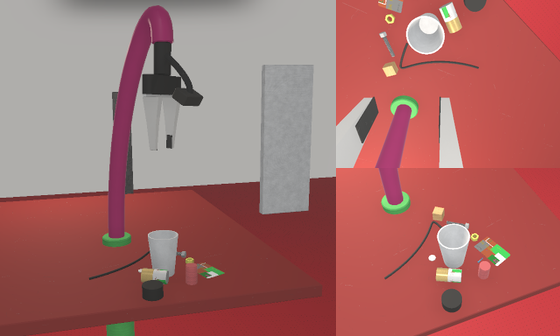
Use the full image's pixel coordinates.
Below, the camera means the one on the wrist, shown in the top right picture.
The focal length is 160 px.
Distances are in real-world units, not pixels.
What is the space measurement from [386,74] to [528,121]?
0.518 metres

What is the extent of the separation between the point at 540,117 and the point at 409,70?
0.490 metres

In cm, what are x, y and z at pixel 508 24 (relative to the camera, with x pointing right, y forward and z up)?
(15.1, 41.2, 14.9)

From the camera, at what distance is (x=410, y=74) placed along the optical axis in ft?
1.577

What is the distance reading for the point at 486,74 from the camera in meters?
0.489

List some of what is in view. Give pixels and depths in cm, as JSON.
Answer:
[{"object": "cup", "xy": [425, 34], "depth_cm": 40.8}, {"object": "battery", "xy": [450, 18], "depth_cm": 36.6}, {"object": "nut", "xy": [387, 20], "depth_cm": 38.8}, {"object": "bolt", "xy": [383, 36], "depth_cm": 40.1}]

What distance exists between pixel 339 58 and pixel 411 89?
8.44 inches

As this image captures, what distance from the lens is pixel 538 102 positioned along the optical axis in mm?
557

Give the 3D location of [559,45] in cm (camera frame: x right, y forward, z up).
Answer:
(82.4, 121.6, 28.5)

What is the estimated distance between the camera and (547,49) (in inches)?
17.78

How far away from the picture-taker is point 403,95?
521 millimetres

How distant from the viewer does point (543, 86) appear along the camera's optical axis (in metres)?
0.521

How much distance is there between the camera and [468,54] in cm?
45.2

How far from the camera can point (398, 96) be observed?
52.2cm
